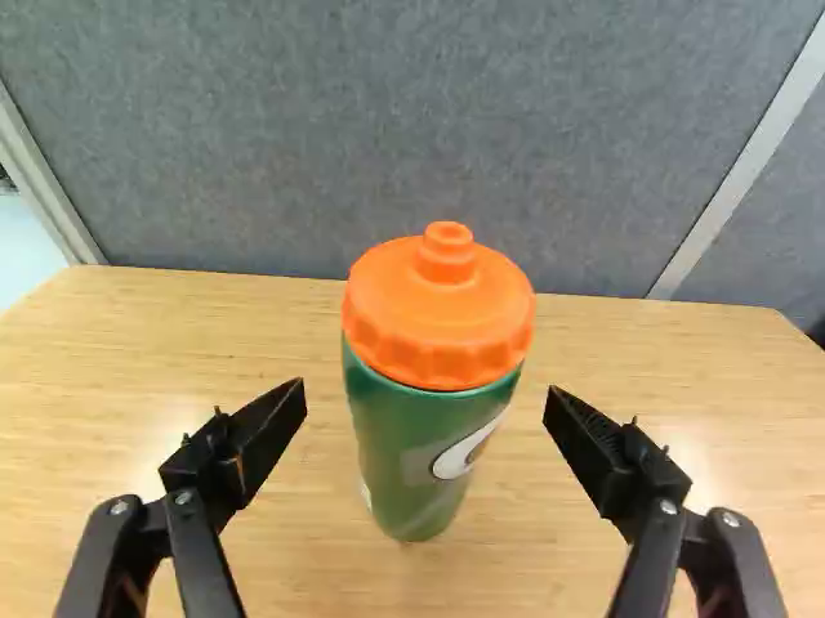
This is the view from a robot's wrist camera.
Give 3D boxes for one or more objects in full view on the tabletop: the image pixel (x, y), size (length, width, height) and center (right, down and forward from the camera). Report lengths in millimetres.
1. green bottle: [437, 331]; [59, 52, 216]; [4, 68, 157] mm

